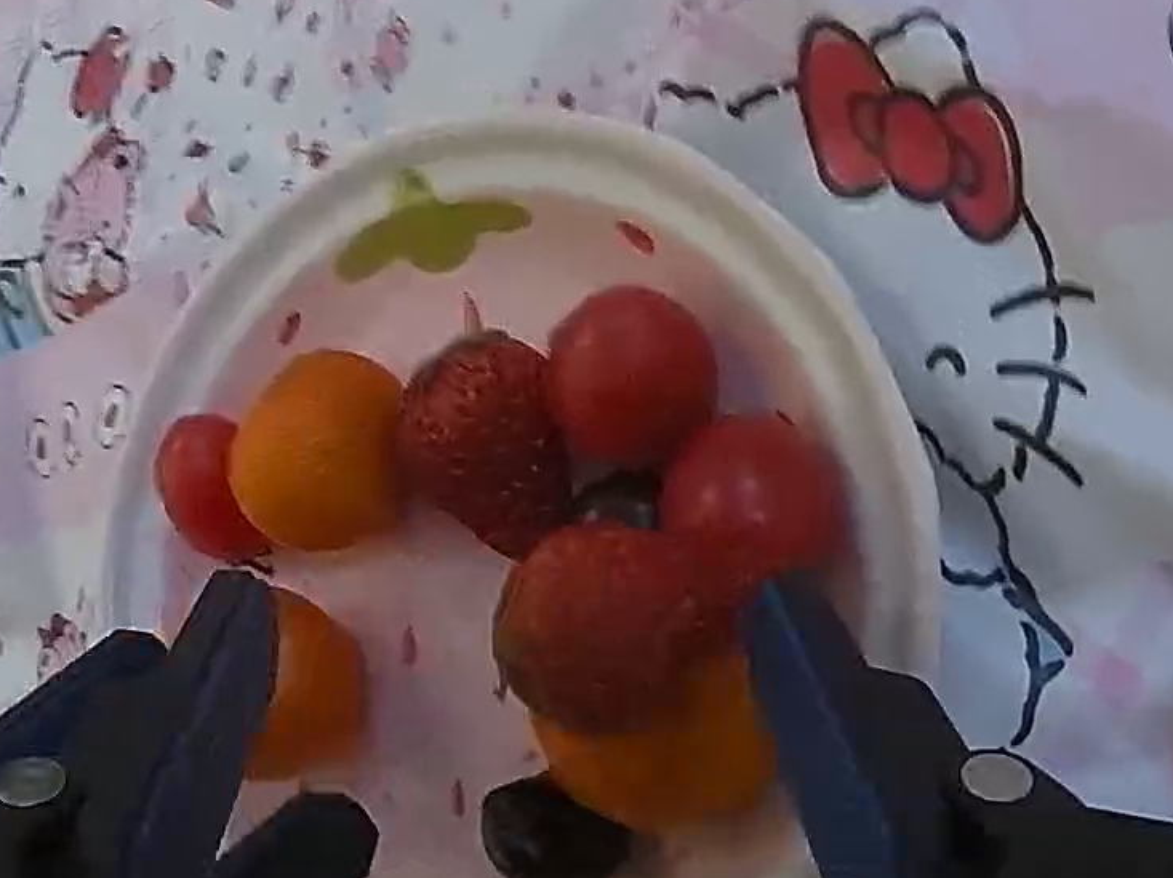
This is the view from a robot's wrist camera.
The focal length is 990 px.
What's the distance to the dark grape at (551, 838) from the camera position in centimeters? Leave out the unit.
16.4
Give your best guess for how wide the strawberry at (607, 619) is. I need it in centimeters. Leave out the unit.
3.5
In this picture, how far from the camera is the white plate at (847, 331) in centimeters? Leave out the unit.
14.9
